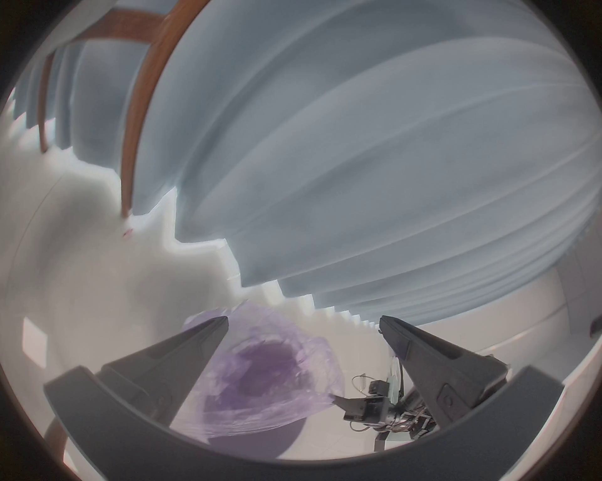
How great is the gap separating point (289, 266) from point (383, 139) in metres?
0.281

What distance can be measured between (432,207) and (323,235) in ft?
0.587

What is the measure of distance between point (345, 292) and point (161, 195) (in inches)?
26.12

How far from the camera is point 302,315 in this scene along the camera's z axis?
2.150 ft

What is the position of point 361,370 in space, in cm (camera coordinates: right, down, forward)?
(40.6, 87.8, 88.5)

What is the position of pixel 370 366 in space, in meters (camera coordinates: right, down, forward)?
(0.546, 0.984, 1.026)

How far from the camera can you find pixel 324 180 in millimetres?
262

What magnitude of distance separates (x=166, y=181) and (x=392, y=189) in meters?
0.419

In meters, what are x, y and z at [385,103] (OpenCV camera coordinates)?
(0.089, -0.146, 0.127)

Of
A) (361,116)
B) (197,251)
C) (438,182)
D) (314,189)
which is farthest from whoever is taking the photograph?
(197,251)

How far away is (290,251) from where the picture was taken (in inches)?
12.60

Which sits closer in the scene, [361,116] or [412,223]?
[361,116]

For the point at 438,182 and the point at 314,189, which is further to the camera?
the point at 314,189

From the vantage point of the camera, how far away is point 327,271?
17.59 inches

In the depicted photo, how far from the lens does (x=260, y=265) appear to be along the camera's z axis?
366mm

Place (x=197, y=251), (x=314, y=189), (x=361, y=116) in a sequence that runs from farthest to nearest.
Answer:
(x=197, y=251)
(x=314, y=189)
(x=361, y=116)

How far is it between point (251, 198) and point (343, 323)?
0.906 metres

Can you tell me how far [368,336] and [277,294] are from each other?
1068mm

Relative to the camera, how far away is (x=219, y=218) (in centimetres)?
30.0

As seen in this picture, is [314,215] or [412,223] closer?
[412,223]

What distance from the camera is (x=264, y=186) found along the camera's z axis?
24.3 centimetres

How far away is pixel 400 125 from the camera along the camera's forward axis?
17.3cm

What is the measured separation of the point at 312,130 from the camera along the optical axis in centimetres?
15.1
